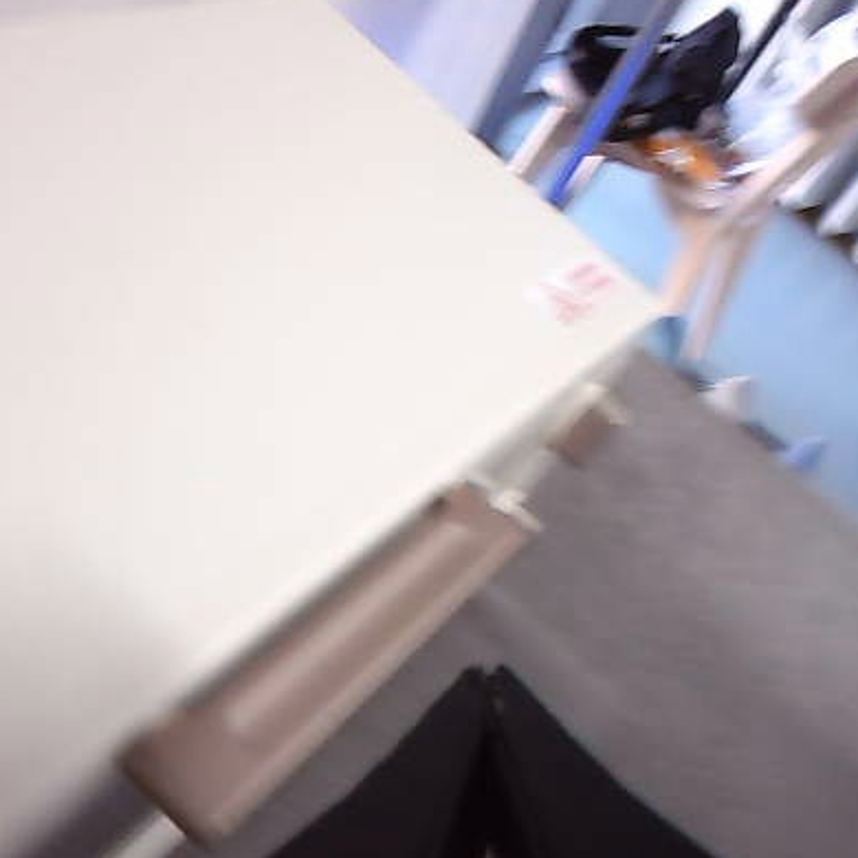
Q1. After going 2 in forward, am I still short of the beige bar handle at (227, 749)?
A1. Yes

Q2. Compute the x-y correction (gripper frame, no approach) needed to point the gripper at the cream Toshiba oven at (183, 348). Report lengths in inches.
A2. 3.3 left, 0.5 up

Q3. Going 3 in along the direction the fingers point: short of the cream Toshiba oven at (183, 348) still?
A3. Yes

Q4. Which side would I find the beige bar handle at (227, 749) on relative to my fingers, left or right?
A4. left

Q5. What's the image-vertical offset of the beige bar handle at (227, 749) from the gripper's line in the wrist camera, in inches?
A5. 2.4 down

